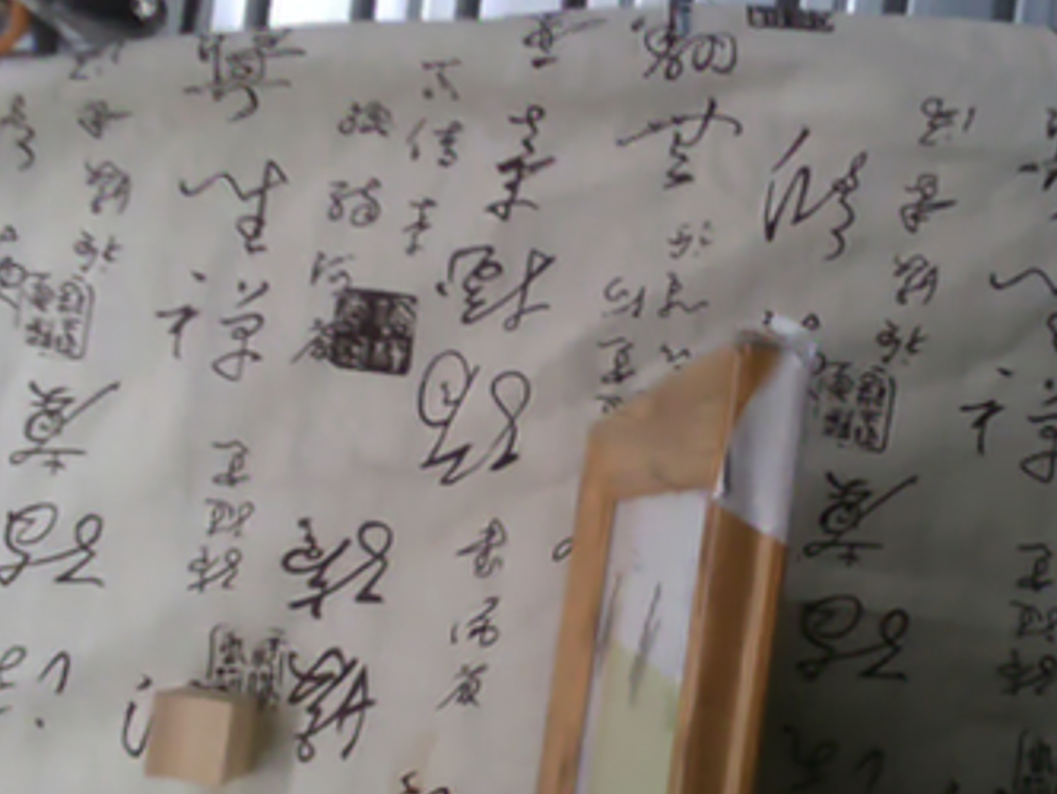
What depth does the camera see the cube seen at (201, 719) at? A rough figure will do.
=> 51 centimeters
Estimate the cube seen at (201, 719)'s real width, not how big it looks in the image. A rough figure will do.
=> 4 centimeters
